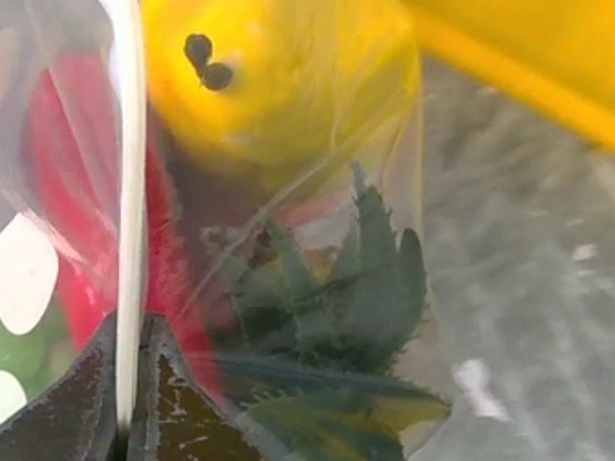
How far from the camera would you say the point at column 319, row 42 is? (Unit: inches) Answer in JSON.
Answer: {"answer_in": 6.9}
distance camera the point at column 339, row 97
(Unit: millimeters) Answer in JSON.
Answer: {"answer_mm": 182}
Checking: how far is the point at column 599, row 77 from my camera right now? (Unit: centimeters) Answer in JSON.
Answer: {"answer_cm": 41.9}
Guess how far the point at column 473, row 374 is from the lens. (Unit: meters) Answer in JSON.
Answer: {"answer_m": 0.408}
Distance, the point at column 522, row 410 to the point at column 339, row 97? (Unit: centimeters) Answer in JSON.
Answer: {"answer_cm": 26.7}
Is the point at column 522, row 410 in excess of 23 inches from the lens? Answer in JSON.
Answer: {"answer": false}
